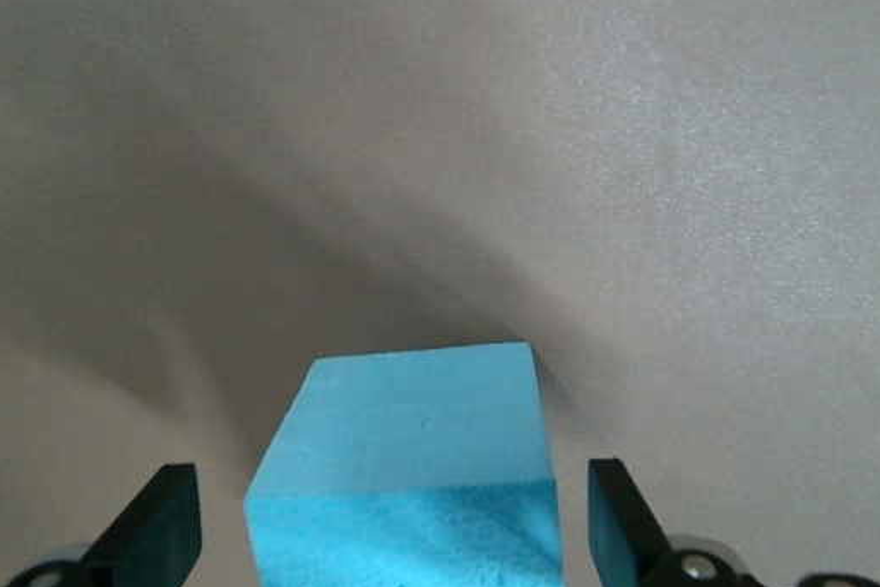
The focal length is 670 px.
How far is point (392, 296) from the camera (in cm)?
17.6
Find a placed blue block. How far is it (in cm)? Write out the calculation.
Pixel: (403, 498)
Endpoints: (247, 513), (553, 488)
Span in pixels = √((553 − 247)² + (513 − 488)²) = 307 px
True span ≈ 5.6 cm
Depth = focal length × true span ÷ span in pixels = 670 × 5.6 ÷ 307 = 12.2 cm
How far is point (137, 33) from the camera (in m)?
0.16
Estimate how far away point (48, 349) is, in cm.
18.3
